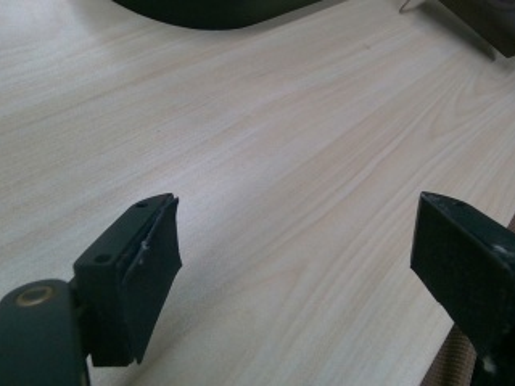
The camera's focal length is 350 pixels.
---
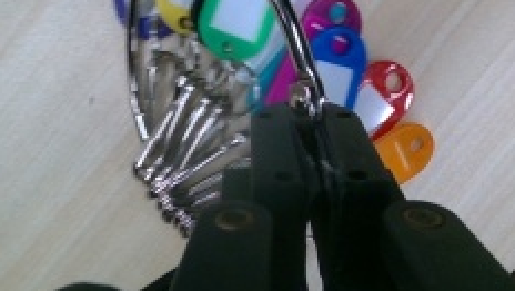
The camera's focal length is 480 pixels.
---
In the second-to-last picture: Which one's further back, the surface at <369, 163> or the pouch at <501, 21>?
the pouch at <501, 21>
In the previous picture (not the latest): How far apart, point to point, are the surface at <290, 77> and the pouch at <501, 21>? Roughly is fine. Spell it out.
twenty centimetres
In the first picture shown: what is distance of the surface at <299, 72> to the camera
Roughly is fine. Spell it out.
twenty-two centimetres
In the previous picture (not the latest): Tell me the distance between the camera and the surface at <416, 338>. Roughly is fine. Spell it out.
sixteen centimetres
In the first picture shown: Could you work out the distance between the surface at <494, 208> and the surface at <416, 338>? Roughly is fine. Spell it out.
eleven centimetres
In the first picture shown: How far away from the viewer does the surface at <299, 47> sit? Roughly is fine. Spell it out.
twenty-three centimetres
